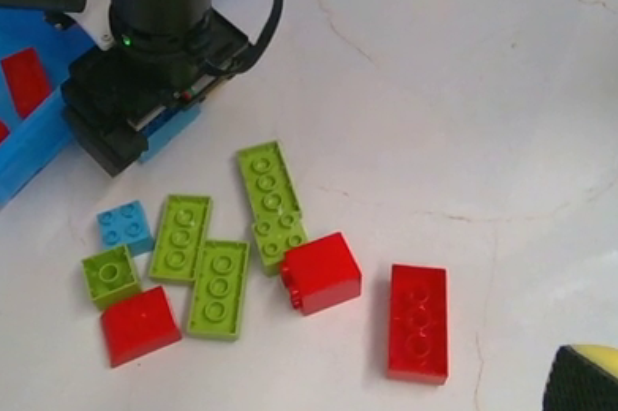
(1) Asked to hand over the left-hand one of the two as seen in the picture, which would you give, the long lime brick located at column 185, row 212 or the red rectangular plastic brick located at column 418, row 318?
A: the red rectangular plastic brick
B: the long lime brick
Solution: B
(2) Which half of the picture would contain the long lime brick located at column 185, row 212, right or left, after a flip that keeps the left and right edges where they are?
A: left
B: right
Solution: A
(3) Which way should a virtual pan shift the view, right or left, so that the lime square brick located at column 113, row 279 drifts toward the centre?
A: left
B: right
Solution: A
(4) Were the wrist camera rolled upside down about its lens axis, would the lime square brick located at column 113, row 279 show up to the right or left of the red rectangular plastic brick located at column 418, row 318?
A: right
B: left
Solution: A
